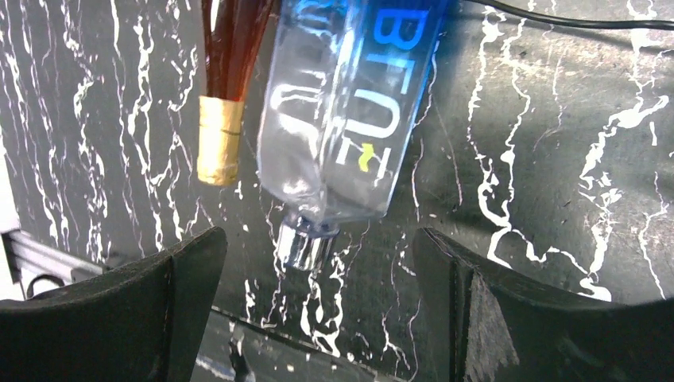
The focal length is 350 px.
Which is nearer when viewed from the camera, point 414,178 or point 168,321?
point 168,321

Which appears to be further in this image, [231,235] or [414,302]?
[231,235]

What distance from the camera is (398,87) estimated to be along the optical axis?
0.173 meters

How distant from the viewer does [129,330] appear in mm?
79

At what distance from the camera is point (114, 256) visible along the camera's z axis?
0.437m

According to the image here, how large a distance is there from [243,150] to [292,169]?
13.2cm

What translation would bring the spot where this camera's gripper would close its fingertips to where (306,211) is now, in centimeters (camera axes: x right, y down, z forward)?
(-0.8, -0.9, 2.6)

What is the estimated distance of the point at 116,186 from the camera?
401mm

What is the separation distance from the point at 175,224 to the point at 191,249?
0.275 metres

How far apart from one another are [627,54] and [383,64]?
11.6 cm

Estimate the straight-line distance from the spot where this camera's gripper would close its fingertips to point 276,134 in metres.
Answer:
0.063

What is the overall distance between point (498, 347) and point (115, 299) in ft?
0.278

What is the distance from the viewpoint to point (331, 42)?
6.49 inches

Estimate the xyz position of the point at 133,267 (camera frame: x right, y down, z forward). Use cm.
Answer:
(-5.7, 2.0, 9.5)

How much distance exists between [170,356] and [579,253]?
20.4 cm

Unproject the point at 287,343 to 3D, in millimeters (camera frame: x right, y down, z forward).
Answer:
(-46, 137, 317)

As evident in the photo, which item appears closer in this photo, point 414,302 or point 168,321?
point 168,321

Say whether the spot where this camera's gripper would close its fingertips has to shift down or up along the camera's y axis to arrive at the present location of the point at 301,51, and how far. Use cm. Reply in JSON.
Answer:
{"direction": "up", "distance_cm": 8.9}

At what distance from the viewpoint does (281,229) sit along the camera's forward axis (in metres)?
0.194

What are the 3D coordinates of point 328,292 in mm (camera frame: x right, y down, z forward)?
(-7, 79, 279)

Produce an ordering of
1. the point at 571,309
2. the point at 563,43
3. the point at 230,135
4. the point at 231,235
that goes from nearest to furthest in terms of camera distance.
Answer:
the point at 571,309, the point at 563,43, the point at 230,135, the point at 231,235

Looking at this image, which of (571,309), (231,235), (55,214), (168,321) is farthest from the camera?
(55,214)

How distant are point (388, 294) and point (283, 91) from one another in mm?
160

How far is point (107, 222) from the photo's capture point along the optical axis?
1.401ft

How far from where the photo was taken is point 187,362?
0.365ft

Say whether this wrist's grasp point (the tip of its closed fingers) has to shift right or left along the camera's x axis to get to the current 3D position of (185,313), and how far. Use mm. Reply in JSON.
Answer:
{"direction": "left", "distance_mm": 41}

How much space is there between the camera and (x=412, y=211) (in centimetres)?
23.1
